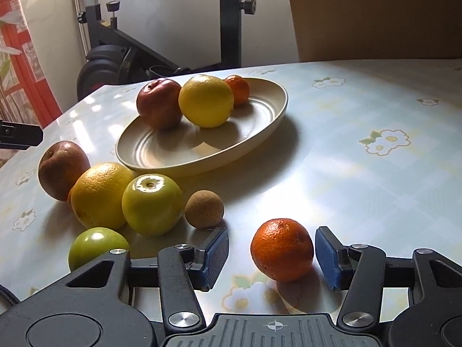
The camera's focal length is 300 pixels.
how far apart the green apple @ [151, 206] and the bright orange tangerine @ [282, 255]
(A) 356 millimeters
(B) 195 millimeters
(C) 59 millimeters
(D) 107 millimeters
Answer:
D
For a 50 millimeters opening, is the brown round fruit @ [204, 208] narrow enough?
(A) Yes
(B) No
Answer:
A
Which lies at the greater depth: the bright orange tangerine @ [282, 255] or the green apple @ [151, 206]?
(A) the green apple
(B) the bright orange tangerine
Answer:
A
